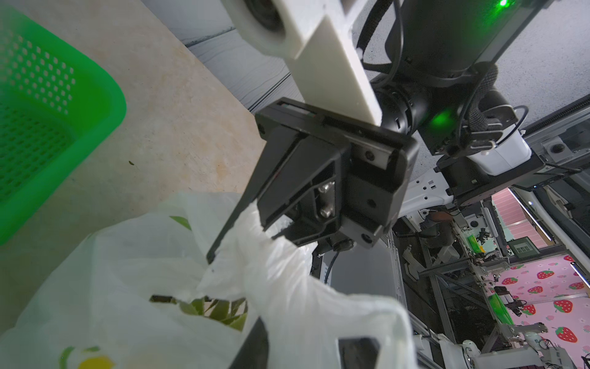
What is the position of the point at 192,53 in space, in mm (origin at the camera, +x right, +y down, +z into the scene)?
(-309, -377, 582)

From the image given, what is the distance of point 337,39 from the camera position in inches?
2.71

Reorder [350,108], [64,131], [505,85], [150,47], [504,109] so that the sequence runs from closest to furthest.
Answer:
[350,108] → [504,109] → [64,131] → [150,47] → [505,85]

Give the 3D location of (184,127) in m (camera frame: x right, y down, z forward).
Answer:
(-0.245, -0.133, 0.428)

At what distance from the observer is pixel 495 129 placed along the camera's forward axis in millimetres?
201

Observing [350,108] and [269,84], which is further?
[269,84]

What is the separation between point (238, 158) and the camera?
0.505 metres

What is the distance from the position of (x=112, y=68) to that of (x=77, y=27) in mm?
79

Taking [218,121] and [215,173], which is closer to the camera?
[215,173]

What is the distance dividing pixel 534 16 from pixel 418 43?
6.7 cm

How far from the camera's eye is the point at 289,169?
0.101 metres

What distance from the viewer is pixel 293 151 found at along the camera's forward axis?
10.4 cm

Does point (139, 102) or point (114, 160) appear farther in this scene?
point (139, 102)

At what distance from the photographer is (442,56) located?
0.121m

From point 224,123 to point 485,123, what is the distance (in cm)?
50.5

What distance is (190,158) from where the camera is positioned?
40.7 cm

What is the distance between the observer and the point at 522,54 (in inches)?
18.88

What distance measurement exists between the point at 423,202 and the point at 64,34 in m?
0.664

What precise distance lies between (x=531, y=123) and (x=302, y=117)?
31.39 inches

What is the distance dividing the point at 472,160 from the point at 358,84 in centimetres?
35.2

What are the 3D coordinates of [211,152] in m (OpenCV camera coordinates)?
(-0.199, -0.089, 0.452)

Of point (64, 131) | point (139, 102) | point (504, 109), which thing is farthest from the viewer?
point (139, 102)

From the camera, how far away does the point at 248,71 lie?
61.4 cm
